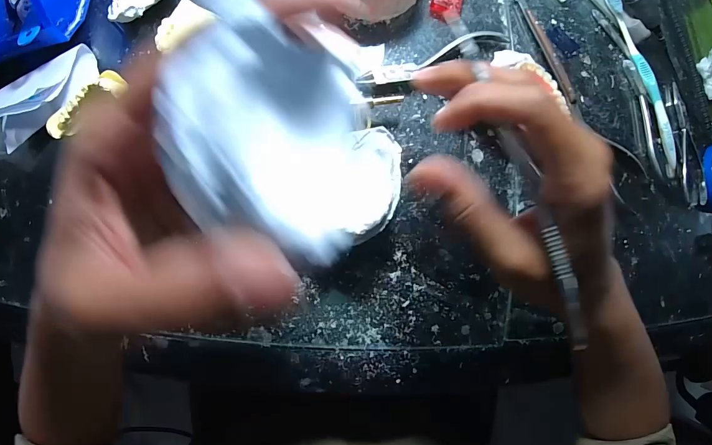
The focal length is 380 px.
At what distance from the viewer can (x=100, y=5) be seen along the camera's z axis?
8.46 inches

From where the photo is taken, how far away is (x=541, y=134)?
0.125 m

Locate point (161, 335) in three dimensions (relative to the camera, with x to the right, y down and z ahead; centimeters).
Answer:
(-13.1, 7.6, 22.7)

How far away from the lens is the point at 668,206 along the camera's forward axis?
0.277 meters

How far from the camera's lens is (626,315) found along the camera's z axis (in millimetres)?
177

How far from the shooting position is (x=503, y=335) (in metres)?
0.254

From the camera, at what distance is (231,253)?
80mm

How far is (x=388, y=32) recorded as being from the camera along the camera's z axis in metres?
0.248

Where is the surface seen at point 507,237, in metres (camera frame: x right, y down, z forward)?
(0.063, 0.006, 0.151)

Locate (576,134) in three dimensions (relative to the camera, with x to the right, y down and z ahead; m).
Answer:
(0.084, -0.033, 0.125)

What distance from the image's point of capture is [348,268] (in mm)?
239

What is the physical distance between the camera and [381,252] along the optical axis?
241mm
